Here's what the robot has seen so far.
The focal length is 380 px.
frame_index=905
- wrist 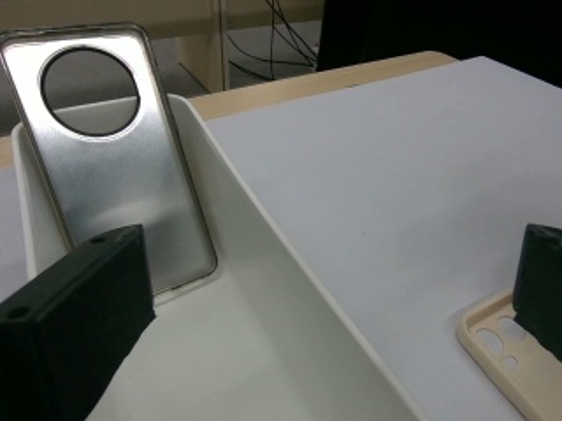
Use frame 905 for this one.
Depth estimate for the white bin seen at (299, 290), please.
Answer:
About 15.8 cm
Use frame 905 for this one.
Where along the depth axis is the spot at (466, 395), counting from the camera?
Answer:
About 20.7 cm
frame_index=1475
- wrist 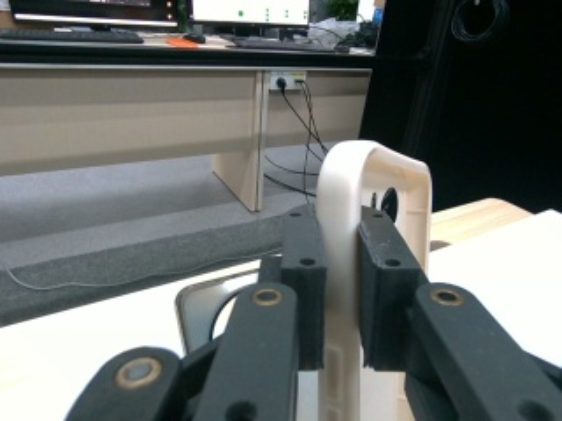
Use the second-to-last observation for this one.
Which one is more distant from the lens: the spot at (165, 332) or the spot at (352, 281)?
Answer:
The spot at (352, 281)
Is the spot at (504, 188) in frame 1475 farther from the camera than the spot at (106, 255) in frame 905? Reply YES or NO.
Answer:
YES
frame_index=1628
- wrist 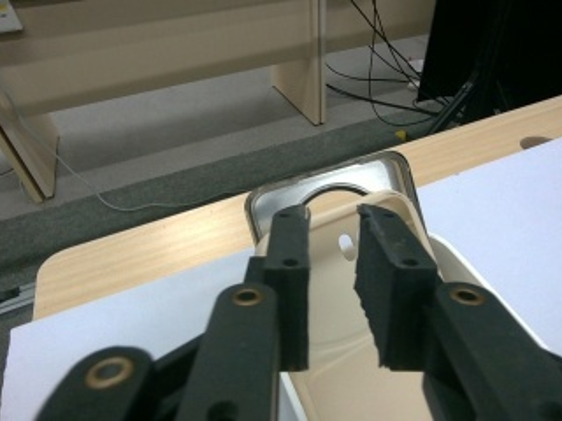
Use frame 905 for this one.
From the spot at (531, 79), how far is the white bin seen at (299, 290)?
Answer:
About 58.8 cm
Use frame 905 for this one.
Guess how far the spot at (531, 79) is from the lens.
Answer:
About 55.2 cm
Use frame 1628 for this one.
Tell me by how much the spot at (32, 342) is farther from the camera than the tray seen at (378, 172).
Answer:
About 9.8 cm
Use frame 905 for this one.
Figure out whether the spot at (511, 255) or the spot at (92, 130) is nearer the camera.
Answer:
The spot at (92, 130)
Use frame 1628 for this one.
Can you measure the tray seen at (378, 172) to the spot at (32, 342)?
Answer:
About 26.3 cm
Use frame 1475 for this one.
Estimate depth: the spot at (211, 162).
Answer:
About 230.4 cm
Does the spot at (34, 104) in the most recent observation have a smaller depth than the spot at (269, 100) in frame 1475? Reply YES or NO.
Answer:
YES
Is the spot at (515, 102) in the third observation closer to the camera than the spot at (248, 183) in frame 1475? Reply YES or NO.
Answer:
YES
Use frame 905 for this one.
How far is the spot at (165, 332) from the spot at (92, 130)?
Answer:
About 12.9 cm
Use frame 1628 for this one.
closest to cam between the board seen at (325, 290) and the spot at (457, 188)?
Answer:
The board seen at (325, 290)
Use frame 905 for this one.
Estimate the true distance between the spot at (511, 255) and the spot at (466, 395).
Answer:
About 13.2 cm
